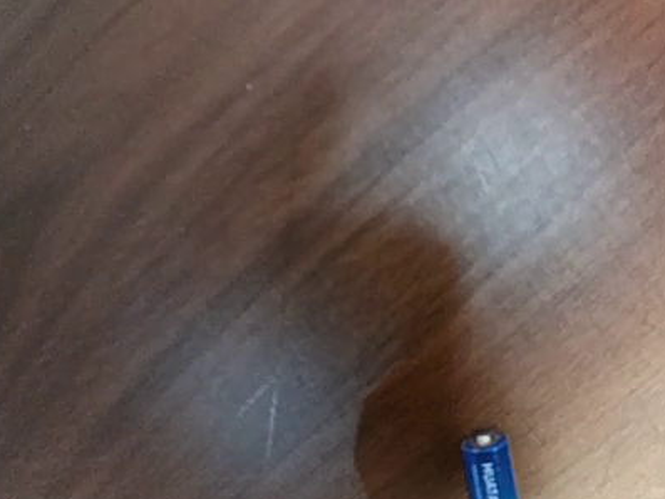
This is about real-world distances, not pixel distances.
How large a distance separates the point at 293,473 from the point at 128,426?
44 mm

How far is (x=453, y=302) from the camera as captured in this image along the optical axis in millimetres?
116

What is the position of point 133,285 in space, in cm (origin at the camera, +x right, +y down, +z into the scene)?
(-4.8, 0.9, 13.1)

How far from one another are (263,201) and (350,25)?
0.04 metres

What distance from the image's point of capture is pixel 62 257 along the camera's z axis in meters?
0.14

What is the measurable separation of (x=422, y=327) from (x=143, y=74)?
0.293 feet

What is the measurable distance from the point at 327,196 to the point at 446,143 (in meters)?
0.03

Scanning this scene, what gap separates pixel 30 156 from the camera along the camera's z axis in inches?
5.39

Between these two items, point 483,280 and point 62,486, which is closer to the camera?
point 483,280

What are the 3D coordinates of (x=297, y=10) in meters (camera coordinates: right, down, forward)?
(-0.009, -0.054, 0.121)

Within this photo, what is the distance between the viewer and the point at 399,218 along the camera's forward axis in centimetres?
11.8

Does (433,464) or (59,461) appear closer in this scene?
(433,464)

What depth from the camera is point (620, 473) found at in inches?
4.30

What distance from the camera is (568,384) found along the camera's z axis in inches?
4.39

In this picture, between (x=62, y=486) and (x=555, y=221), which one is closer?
(x=555, y=221)

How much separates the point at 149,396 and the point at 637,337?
11.4 cm

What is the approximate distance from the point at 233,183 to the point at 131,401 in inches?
2.34

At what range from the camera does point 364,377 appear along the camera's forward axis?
4.74 inches

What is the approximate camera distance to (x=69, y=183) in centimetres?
13.4

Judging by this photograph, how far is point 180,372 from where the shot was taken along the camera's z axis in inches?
5.08

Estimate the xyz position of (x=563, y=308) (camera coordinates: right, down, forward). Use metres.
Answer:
(0.048, 0.013, 0.111)
